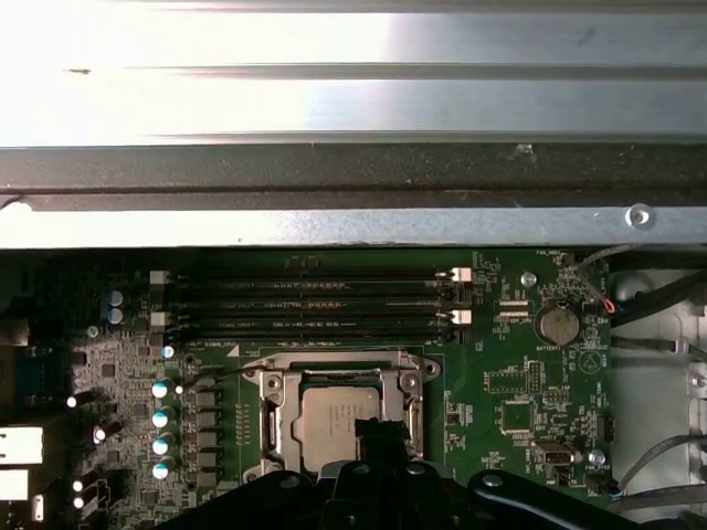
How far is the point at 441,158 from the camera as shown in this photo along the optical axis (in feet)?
0.260

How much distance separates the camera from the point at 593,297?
0.745 ft

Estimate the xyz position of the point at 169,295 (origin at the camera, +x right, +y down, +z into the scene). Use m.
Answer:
(-0.091, 0.012, 0.216)

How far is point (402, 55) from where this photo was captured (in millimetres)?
249

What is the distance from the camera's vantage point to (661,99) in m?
0.240

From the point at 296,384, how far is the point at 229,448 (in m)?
0.051

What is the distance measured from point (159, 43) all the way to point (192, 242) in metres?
0.220

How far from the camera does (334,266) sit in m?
0.228

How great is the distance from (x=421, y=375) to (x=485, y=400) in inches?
1.50

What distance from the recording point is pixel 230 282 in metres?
0.227

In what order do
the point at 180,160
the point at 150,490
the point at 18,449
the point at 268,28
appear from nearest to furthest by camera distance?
the point at 180,160, the point at 18,449, the point at 150,490, the point at 268,28

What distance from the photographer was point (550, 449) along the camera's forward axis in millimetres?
219

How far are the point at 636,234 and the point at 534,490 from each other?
6.4 centimetres

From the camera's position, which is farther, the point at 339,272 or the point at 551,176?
the point at 339,272

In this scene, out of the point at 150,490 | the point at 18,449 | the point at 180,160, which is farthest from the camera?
the point at 150,490

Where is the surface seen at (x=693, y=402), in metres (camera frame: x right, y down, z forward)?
(0.191, 0.074, 0.242)

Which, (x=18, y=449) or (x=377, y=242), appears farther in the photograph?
(x=18, y=449)

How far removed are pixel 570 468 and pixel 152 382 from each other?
224 mm

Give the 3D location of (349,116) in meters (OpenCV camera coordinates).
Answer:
(-0.002, -0.086, 0.243)

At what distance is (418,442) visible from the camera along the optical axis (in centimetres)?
22.2

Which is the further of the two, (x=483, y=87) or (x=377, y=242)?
(x=483, y=87)

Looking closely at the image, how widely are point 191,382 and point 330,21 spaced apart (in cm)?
21.5

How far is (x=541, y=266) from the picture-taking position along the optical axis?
23.0 cm
